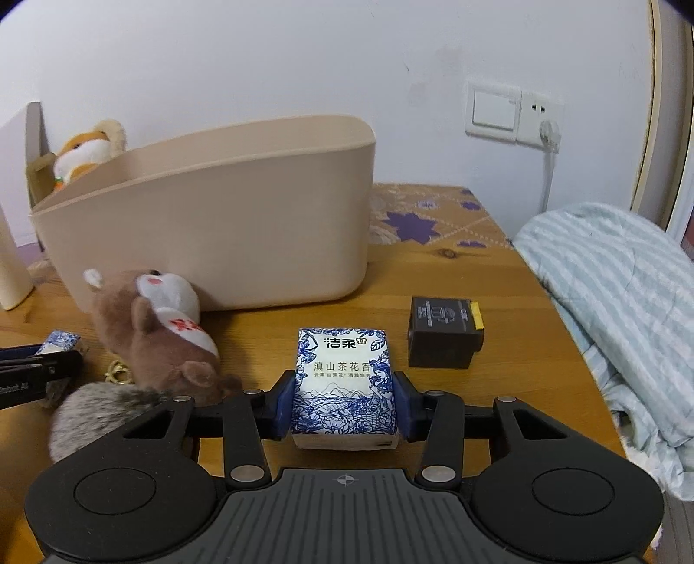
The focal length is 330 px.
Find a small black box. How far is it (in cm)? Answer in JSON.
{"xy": [446, 328], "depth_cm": 18.1}
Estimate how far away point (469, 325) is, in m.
0.182
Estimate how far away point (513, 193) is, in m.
0.468
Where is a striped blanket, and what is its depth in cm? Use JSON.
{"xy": [618, 280], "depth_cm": 24.8}
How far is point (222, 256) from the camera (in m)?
0.200
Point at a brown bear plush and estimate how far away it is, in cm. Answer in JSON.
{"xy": [145, 314], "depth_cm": 15.1}
